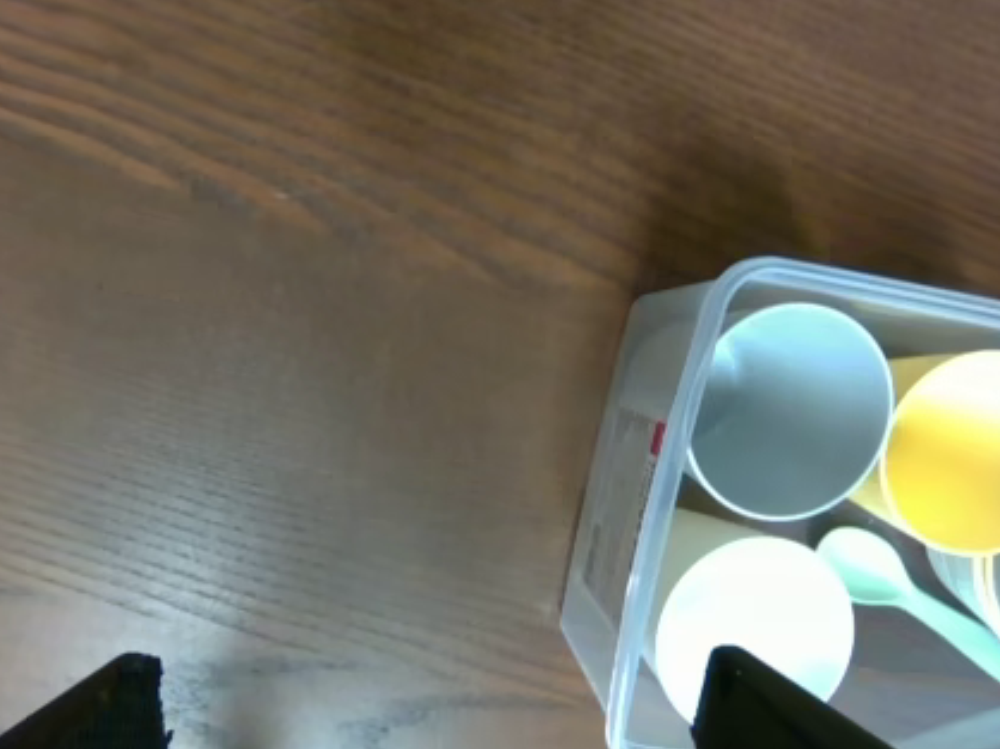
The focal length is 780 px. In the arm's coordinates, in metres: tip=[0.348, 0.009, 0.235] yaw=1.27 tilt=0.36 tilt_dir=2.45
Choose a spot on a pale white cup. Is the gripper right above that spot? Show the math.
Pale white cup: pixel (752, 592)
Spot straight below the gripper: (332, 422)
Offset right in the image ~ 0.144 m
Offset up in the image ~ -0.050 m
Image right, in the arm's axes = (cos(yaw), sin(yaw)) = (cos(1.27), sin(1.27)) = (0.296, 0.955)
Image up, in the arm's axes = (-sin(yaw), cos(yaw)) = (-0.955, 0.296)
Move = offset right * image right + offset up * image up = 0.144 * (0.296, 0.955) + (-0.050) * (-0.955, 0.296) = (0.090, 0.123) m
Goal = tip + move = (0.348, 0.009) + (0.090, 0.123) = (0.438, 0.132) m
Distance to move = sqrt(0.090**2 + 0.123**2) = 0.152 m
Lined up (within 0.02 m)? 0.152 >= 0.02, so no
